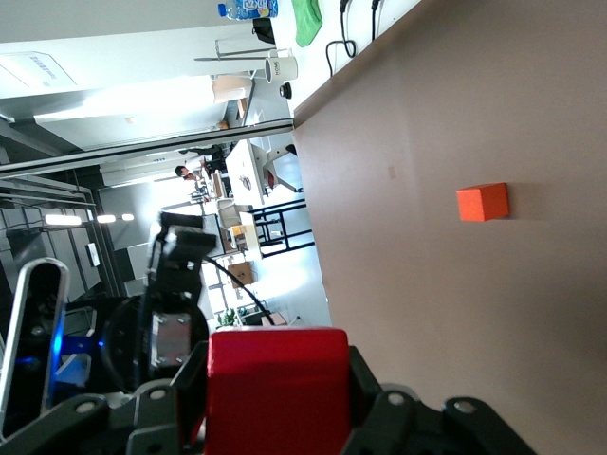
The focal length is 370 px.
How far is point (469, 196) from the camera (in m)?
0.556
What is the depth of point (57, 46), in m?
2.324
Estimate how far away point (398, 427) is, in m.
0.100
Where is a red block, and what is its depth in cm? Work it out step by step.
Pixel: (484, 203)
Endpoints: (481, 184), (486, 220)
Apparent span = sqrt((486 - 481)^2 + (220 - 184)^2) = 36 px
Physical span ≈ 5.3 cm
Depth = focal length * physical span / apparent span = 370 * 5.3 / 36 = 54.5 cm
